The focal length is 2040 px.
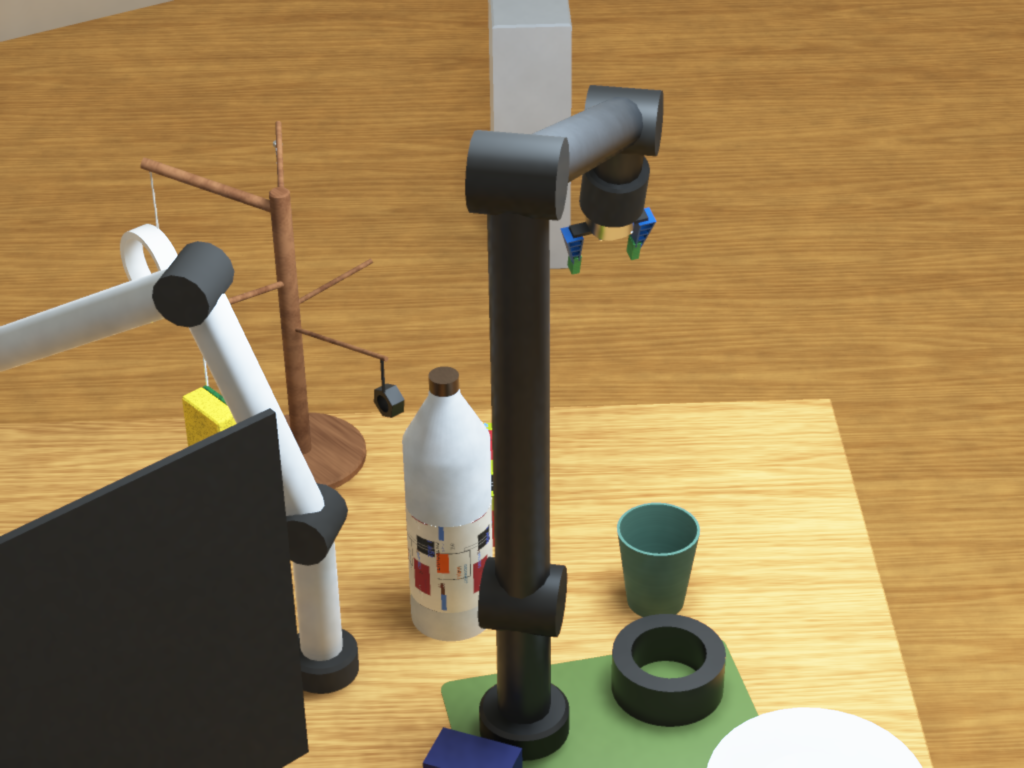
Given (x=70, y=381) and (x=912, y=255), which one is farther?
(x=912, y=255)

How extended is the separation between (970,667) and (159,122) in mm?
2293

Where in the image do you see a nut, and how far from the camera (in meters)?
(389, 401), 2.190 meters

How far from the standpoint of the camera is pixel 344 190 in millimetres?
4259

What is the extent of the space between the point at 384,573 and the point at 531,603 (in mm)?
373

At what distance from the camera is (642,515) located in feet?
7.11

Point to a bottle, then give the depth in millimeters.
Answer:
[447,510], 2037 millimeters

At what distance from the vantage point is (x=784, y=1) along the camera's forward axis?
4.99m

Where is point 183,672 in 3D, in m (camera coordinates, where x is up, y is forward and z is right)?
(-0.239, 1.690, -0.272)

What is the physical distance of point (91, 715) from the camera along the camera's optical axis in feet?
5.38

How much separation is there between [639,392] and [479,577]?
158.5cm

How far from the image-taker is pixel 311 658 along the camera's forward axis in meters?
2.07

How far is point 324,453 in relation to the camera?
2.38m

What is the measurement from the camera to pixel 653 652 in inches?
82.63

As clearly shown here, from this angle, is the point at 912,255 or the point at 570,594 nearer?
the point at 570,594

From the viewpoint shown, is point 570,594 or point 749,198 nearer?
point 570,594

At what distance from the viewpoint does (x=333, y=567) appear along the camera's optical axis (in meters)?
2.01

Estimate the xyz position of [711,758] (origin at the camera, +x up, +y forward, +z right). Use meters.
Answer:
(-0.362, 1.969, 0.193)

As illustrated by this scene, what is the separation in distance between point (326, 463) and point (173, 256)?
30.8 cm
